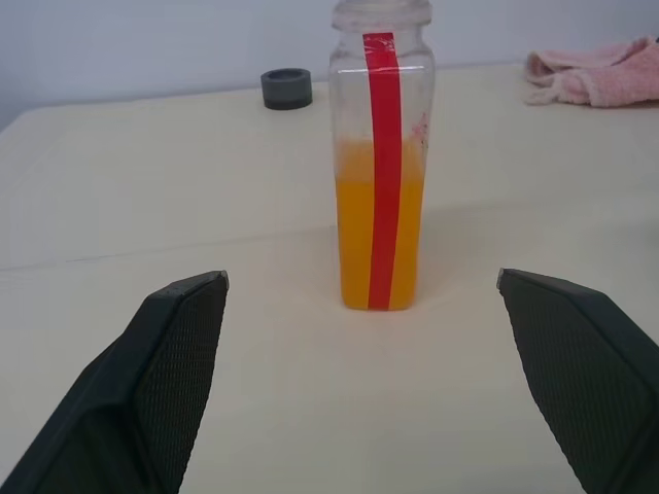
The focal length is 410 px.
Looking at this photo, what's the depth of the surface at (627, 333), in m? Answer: 0.066 m
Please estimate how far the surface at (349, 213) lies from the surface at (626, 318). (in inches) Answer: 5.1 in
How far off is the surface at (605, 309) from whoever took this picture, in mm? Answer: 71 mm
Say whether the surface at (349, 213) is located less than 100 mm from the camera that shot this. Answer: no
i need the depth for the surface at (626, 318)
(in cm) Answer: 6.9 cm
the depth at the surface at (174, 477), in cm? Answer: 6.9 cm
